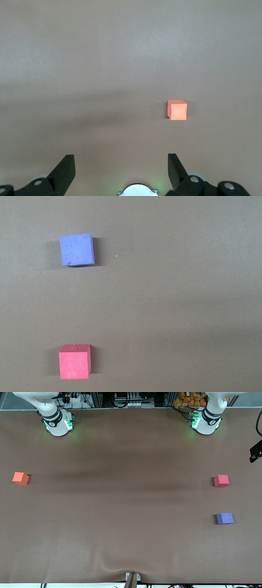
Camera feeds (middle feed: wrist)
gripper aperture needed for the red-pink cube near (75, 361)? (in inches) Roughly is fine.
About 3 in.
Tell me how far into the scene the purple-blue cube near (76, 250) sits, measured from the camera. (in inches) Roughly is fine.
About 22 in.
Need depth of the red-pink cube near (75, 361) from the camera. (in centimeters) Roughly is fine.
About 59 cm.
